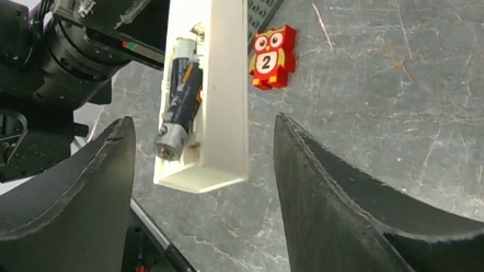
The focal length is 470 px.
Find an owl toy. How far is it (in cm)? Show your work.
Pixel: (273, 44)
Endpoints: (272, 30), (272, 88)
Apparent size = 88 - 30 = 58 px
True size ≈ 6.9 cm
Depth = focal length · true size / apparent size = 470 · 6.9 / 58 = 55.9 cm
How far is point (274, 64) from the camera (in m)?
0.530
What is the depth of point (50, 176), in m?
0.095
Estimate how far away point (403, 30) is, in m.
0.447
